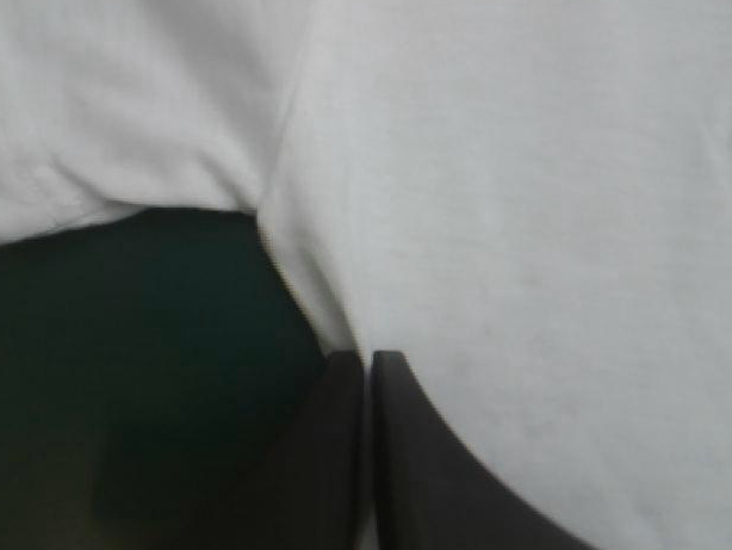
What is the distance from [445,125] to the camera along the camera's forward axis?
0.138m

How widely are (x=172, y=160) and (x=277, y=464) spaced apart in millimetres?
74

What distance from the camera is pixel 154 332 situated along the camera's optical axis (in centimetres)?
12.8

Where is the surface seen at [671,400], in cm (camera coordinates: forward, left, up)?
(13.3, -6.8, -2.8)

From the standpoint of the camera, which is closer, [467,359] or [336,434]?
[336,434]

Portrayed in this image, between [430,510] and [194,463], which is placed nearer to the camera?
[430,510]

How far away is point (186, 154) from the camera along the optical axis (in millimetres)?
126

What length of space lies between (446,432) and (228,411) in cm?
5.7

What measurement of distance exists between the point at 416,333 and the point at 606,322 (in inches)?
1.72

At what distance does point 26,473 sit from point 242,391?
0.151 ft

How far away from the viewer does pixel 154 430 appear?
0.127 metres

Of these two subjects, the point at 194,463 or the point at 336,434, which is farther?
the point at 194,463

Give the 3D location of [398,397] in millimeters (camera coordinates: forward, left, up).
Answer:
(97, -5, -20)

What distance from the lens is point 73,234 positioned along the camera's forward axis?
12.9 cm

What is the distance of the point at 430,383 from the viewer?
0.434 ft

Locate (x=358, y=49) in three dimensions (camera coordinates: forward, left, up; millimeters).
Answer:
(135, 2, 53)

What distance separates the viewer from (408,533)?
0.063 m

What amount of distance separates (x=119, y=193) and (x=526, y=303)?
0.304 feet

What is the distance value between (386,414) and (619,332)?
7.0 centimetres

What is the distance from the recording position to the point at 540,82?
140 millimetres

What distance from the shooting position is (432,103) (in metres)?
0.138
